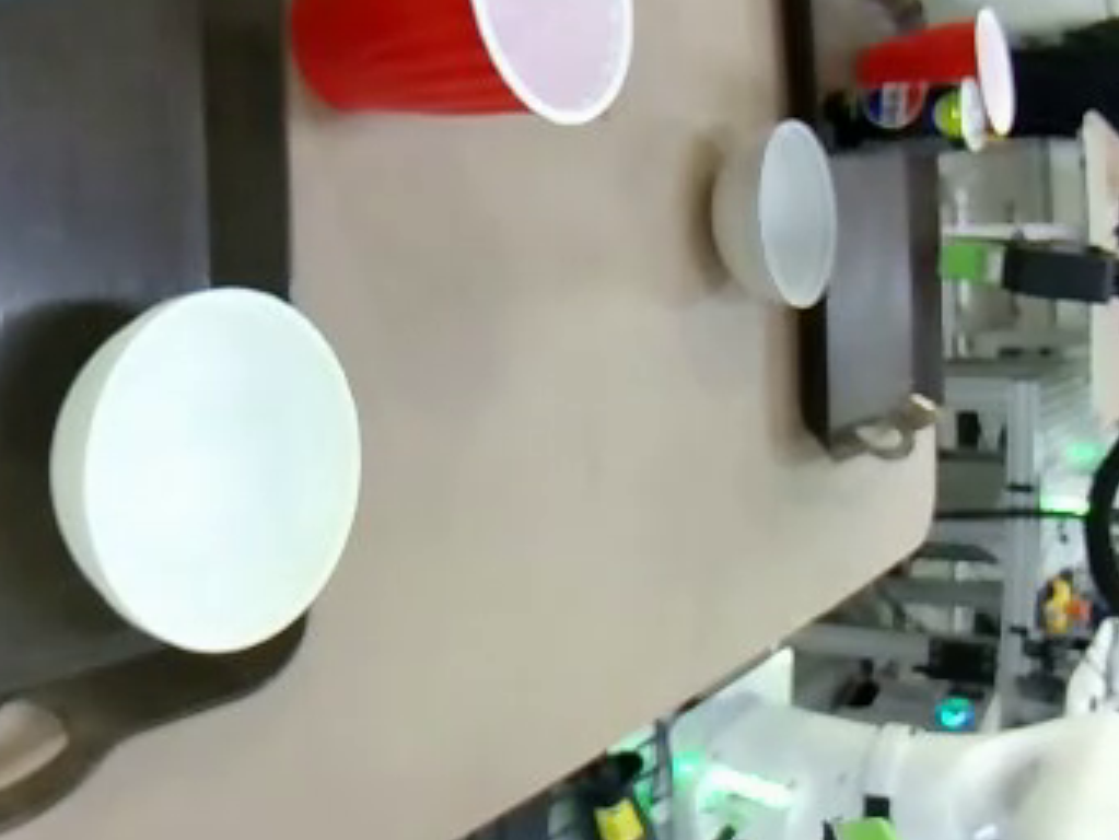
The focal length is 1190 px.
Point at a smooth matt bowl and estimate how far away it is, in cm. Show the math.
Position in the image: (205, 461)
Endpoints: (205, 293), (205, 651)
Span in the image = 651 - 293 = 358 px
True span: about 10.9 cm
Depth = focal length * true span / span in the image = 1190 * 10.9 / 358 = 36.2 cm
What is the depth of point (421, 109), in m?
0.439
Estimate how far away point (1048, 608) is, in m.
2.157
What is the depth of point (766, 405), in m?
0.787
